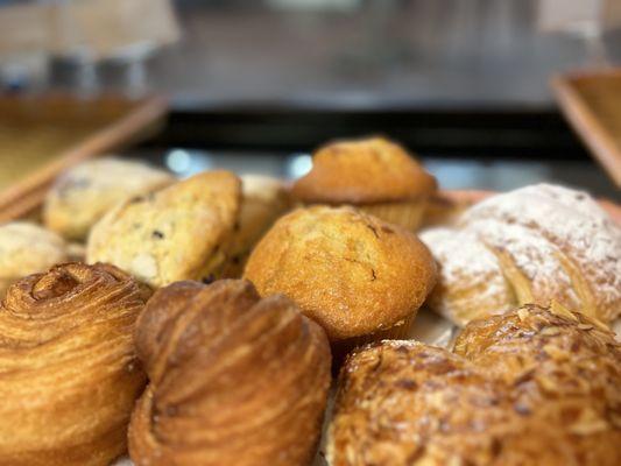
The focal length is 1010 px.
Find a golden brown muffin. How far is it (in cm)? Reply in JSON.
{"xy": [345, 272], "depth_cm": 47.3}
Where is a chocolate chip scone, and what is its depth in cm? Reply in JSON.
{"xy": [171, 231], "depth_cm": 52.1}
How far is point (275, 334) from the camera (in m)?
0.399
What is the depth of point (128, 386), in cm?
43.5
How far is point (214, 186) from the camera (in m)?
0.541
